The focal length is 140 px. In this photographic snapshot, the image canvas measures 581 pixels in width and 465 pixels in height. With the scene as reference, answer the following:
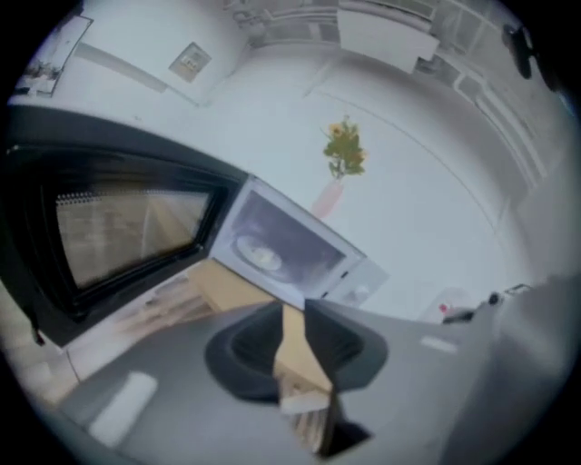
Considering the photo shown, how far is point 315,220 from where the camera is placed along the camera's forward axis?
0.29 metres

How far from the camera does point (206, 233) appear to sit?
0.870 ft

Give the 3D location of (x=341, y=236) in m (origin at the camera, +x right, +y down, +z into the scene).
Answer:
(0.112, 0.011, 0.300)

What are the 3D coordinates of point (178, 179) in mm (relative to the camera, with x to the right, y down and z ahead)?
(-136, -63, 130)

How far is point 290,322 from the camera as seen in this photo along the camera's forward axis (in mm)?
317

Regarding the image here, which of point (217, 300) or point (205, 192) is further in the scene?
point (217, 300)

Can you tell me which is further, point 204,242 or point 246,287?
point 246,287

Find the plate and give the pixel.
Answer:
[259, 257]

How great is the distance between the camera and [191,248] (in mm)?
244

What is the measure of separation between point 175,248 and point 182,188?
0.12 m

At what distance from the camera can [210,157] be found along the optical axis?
14.7cm

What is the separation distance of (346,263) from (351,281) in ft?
0.15

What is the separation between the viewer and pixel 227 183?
22.1 centimetres

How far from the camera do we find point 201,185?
6.92 inches

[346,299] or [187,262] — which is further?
[346,299]

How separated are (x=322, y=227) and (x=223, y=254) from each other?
0.26 m

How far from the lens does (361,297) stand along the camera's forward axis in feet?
1.00

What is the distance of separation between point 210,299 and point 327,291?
286 mm
